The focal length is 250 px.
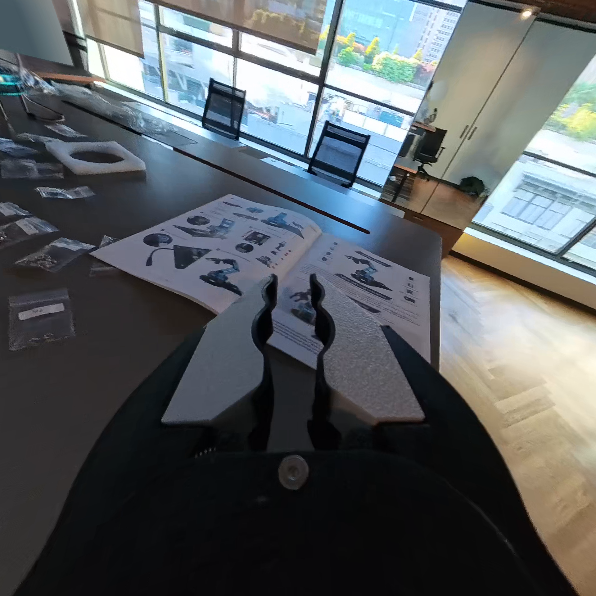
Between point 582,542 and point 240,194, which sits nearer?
point 240,194

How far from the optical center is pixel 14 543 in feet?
0.433

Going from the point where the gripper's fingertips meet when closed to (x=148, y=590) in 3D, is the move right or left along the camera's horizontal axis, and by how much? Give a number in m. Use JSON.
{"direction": "left", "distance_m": 0.021}

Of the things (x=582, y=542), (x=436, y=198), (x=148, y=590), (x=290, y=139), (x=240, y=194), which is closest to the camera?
(x=148, y=590)

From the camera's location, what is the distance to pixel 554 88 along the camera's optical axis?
189.6 centimetres

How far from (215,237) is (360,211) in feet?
1.255

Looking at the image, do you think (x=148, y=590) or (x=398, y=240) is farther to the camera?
(x=398, y=240)

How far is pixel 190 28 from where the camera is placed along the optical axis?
3221mm

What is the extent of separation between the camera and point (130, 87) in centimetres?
400.6

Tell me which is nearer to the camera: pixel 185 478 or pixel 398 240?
pixel 185 478

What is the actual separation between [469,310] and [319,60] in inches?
125.94

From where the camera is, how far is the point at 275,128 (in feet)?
11.439

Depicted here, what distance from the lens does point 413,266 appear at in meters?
0.463

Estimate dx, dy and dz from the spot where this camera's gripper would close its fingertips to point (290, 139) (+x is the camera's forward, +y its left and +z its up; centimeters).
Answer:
(333.1, 10.4, 219.9)

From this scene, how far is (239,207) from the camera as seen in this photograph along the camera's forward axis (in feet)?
1.531

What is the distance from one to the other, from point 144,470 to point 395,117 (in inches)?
146.24

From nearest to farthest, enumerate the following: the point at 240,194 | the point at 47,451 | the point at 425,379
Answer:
the point at 425,379, the point at 47,451, the point at 240,194

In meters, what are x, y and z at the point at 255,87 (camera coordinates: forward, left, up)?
(3.309, 0.569, 2.787)

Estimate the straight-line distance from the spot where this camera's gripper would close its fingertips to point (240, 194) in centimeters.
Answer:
42.8

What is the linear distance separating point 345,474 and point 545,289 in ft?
13.895

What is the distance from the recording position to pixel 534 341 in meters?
2.225

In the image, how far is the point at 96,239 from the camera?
317 millimetres

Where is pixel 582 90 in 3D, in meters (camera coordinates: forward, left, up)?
(2.217, -2.520, 1.840)

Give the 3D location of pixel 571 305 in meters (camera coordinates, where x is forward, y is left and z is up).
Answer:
(2.942, -3.216, -0.086)

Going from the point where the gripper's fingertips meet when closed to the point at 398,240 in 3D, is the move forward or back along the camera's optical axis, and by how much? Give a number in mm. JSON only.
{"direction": "forward", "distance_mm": 382}

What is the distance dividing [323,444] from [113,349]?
19.7 cm

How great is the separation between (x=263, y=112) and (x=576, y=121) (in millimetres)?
3390
